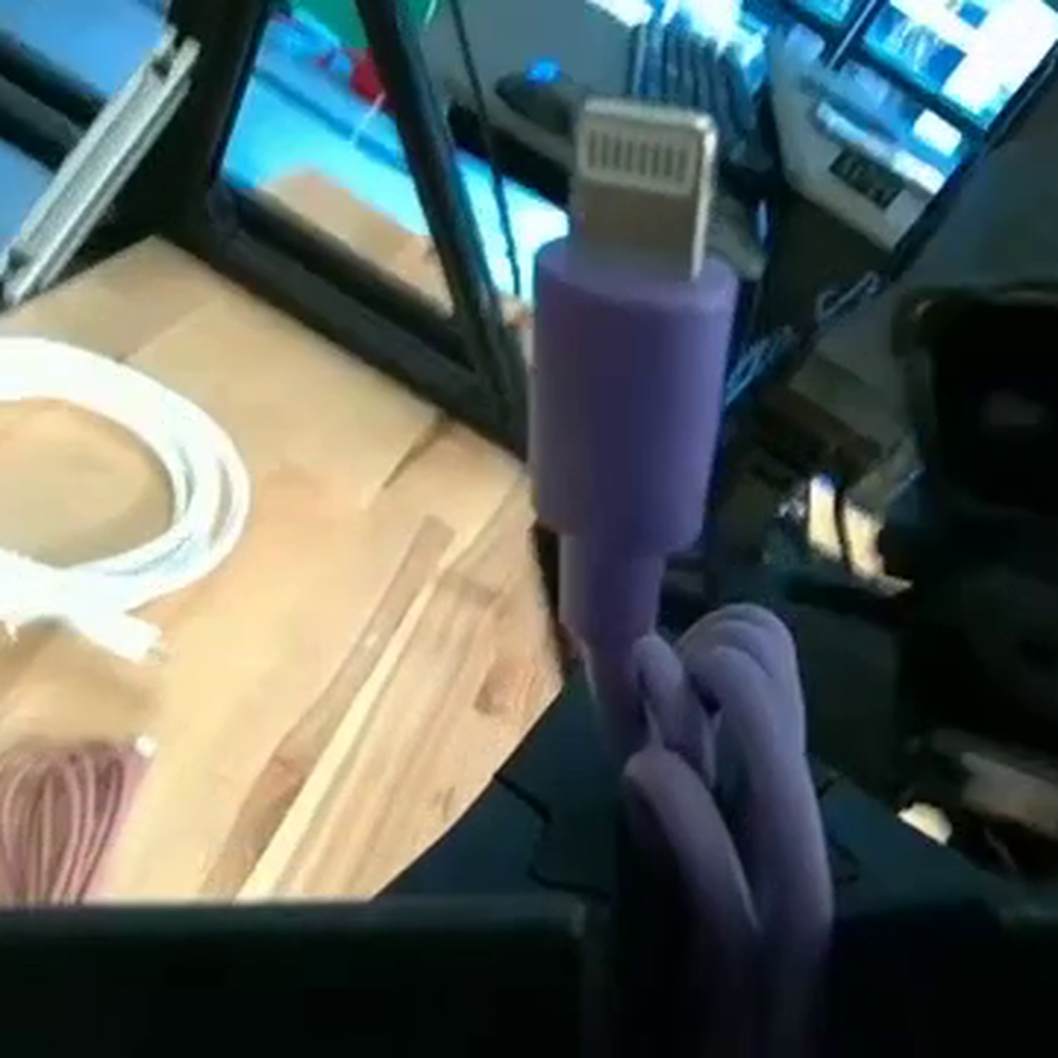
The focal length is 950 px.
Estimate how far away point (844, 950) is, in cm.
5.0
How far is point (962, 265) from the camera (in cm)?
12.0
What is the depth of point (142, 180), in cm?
50.8
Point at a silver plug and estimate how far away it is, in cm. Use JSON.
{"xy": [645, 148], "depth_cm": 6.9}
